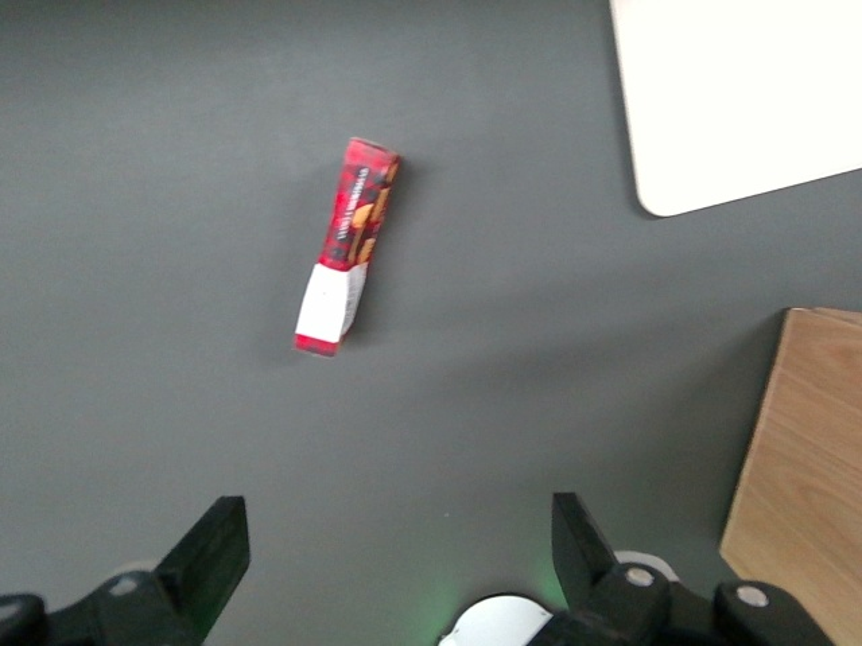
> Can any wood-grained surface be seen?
Yes, there is a light brown wood-grained object at the right edge.
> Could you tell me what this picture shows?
It shows a small red and white packet lying on a plain gray surface, with a white object at the upper right, a wood-grained object at the right and black gripper fingers along the bottom.
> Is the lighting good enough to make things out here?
Yes, the scene is lit well enough to see things clearly, though some pale areas look washed out.
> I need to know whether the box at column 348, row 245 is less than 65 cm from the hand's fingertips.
Yes.
